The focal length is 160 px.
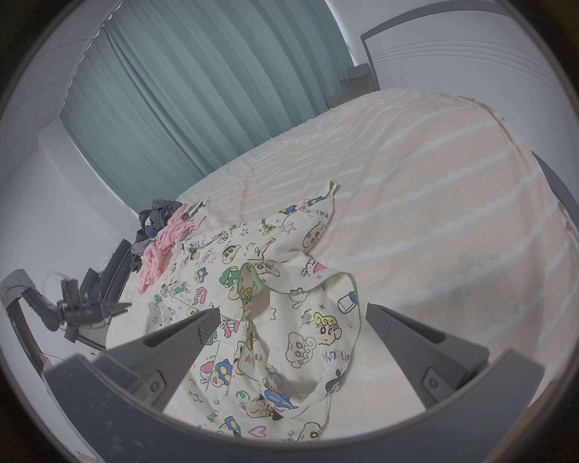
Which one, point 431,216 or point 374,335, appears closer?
point 374,335

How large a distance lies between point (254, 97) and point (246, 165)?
30.43 inches

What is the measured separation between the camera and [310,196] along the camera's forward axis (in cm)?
36.2

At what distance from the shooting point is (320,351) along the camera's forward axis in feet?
0.51

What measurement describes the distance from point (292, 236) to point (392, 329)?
0.19 m

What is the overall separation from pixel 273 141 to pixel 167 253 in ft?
2.86

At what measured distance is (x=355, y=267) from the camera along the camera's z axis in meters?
0.22

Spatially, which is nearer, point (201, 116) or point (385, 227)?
point (385, 227)

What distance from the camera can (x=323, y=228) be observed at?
276 mm

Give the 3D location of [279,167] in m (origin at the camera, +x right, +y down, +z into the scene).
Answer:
(-0.040, -0.249, 0.582)

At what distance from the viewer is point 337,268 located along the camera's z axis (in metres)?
0.23

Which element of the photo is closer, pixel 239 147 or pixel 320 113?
pixel 320 113

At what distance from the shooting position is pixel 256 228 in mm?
375

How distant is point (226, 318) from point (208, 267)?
157 mm

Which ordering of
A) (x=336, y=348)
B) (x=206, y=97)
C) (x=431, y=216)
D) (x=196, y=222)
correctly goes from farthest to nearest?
(x=206, y=97) > (x=196, y=222) > (x=431, y=216) > (x=336, y=348)

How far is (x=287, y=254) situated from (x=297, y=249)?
20mm

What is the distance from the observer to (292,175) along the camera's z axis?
485 mm

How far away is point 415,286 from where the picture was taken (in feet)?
0.52

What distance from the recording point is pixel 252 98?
102.0 cm

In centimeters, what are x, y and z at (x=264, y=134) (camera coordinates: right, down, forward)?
(-22.2, -87.1, 125.7)

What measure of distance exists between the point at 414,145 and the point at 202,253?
0.59m

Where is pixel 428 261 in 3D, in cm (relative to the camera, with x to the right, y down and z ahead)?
(18.6, 4.0, 16.2)

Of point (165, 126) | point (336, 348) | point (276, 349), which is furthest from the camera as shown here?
point (165, 126)
